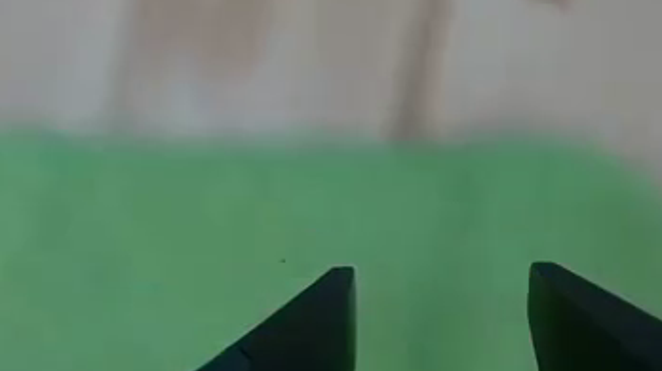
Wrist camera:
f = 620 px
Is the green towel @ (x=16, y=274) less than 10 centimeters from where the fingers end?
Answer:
No.
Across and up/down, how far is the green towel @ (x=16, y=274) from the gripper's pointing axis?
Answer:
Left 13.0 centimeters, down 4.0 centimeters.
